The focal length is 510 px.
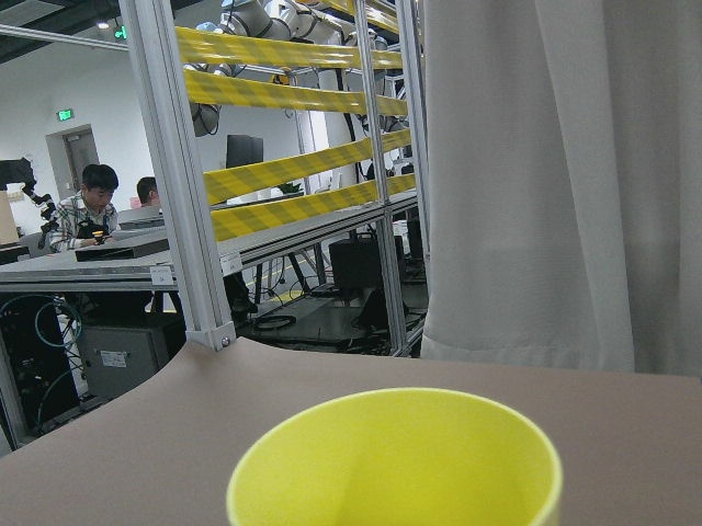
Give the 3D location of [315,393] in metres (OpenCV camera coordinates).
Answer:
(-0.027, 0.096, 0.381)

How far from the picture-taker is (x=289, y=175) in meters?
1.710

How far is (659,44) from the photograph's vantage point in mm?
777

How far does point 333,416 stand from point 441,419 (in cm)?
3.3

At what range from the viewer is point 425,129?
38.30 inches

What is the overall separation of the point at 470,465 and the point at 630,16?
0.877 meters

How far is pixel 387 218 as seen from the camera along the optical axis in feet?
7.734

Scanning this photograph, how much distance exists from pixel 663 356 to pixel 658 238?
204 mm

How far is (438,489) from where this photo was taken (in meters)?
0.159

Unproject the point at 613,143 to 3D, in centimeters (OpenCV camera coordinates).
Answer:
(39.5, -18.4, 76.4)

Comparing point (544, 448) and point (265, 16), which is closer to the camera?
point (544, 448)

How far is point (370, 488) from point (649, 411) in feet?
0.691

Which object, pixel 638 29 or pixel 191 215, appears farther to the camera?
pixel 638 29

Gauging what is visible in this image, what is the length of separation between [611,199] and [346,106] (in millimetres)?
1483

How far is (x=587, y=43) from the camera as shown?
74.5 cm

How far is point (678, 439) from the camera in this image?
0.263 metres

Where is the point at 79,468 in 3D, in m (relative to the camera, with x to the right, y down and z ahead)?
(-0.175, 0.131, 0.326)

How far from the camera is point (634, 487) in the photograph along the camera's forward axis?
23.6cm

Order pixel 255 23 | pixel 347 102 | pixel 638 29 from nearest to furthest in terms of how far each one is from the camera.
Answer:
pixel 638 29, pixel 255 23, pixel 347 102

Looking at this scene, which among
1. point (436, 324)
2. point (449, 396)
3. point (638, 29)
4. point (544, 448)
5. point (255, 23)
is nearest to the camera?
point (544, 448)

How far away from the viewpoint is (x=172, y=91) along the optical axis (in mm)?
456

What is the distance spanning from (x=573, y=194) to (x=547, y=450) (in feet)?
2.427

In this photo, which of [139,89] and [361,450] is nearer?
[361,450]
